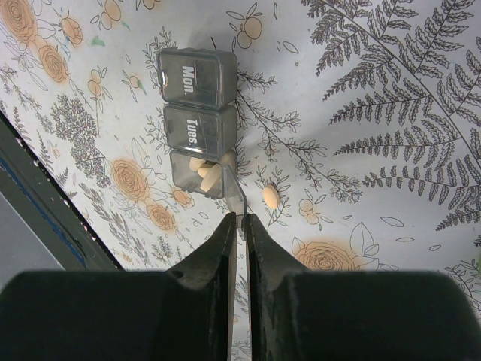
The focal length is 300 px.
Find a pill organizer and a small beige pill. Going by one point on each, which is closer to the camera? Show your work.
Pill organizer: at (198, 77), depth ≈ 15.1 cm
Small beige pill: at (271, 195), depth ≈ 18.8 cm
Depths: 15.1 < 18.8
Closer: pill organizer
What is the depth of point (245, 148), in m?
0.185
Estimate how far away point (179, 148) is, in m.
0.179
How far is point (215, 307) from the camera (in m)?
0.073
